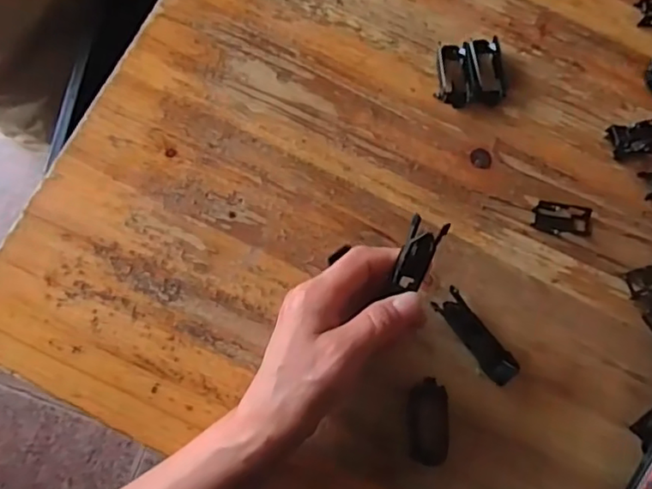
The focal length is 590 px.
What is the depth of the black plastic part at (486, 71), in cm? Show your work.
Edge pixels: (482, 39), (492, 106)
Physical size ~ 4.9 cm
Apparent size = sqrt((492 - 482)**2 + (106 - 39)**2) = 68 px
Distance = focal length * physical size / apparent size = 590 * 4.9 / 68 = 42.5 cm
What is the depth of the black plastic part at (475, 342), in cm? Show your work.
Edge pixels: (445, 301), (511, 379)
Physical size ~ 6.7 cm
Apparent size = sqrt((511 - 445)**2 + (379 - 301)**2) = 102 px
Distance = focal length * physical size / apparent size = 590 * 6.7 / 102 = 38.8 cm
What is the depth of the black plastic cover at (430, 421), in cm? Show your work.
Edge pixels: (426, 376), (429, 466)
Physical size ~ 5.6 cm
Apparent size = sqrt((429 - 426)**2 + (466 - 376)**2) = 90 px
Distance = focal length * physical size / apparent size = 590 * 5.6 / 90 = 36.7 cm
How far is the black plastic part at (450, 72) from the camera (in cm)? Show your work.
Edge pixels: (457, 45), (454, 107)
Physical size ~ 4.5 cm
Apparent size = sqrt((457 - 454)**2 + (107 - 45)**2) = 62 px
Distance = focal length * physical size / apparent size = 590 * 4.5 / 62 = 42.8 cm
